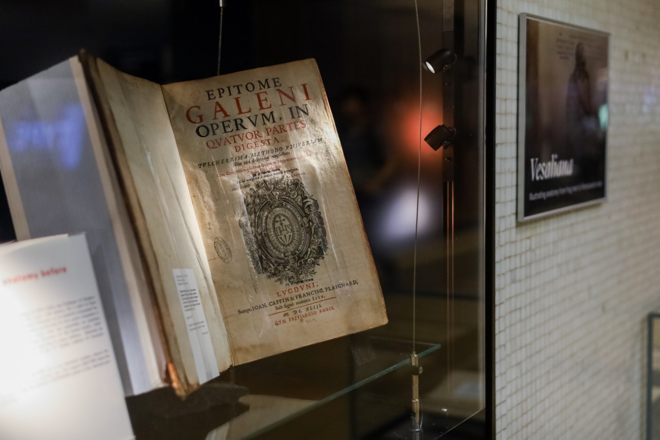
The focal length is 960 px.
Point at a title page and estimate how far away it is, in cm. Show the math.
Position in the image: (274, 207)
Endpoints: (237, 72), (313, 342)
Size in pixels = sqrt((313 - 237)^2 + (342 - 72)^2) = 280 px
Physical size: about 33.0 cm
Distance from the camera = focal length * physical size / size in pixels = 960 * 33.0 / 280 = 113.1 cm
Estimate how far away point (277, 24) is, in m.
1.137
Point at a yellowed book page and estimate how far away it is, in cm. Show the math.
Position in the image: (165, 226)
Endpoints: (124, 73), (208, 380)
Size in pixels = sqrt((208 - 124)^2 + (380 - 73)^2) = 318 px
Physical size: about 33.0 cm
Distance from the camera = focal length * physical size / size in pixels = 960 * 33.0 / 318 = 99.6 cm
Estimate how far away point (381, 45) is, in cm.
131.0
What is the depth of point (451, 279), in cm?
151.0
